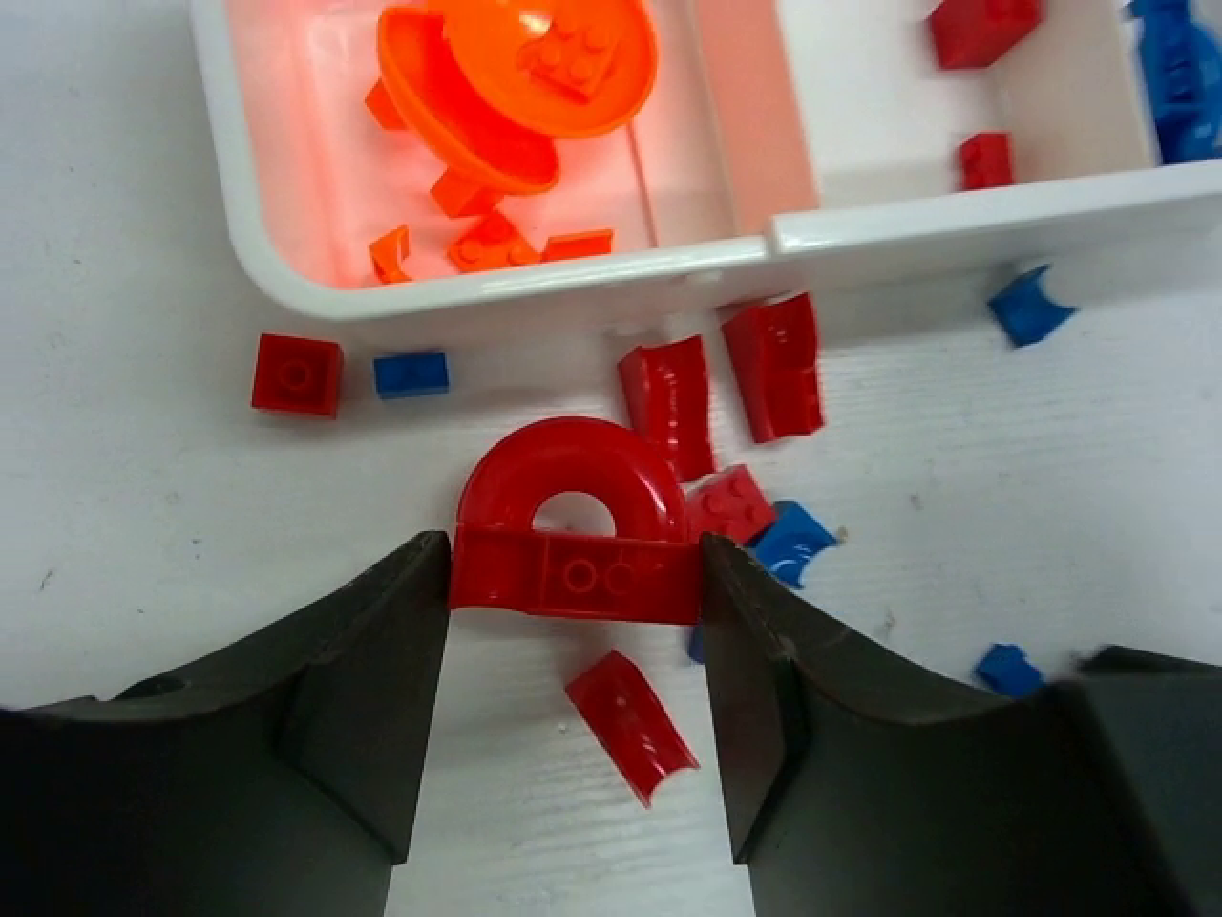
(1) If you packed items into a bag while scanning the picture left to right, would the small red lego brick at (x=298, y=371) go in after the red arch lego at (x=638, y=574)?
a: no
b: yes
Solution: a
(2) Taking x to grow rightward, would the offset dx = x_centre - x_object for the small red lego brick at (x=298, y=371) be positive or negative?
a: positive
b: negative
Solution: a
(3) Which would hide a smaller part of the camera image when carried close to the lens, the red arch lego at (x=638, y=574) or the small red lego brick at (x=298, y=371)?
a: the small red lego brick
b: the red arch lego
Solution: a
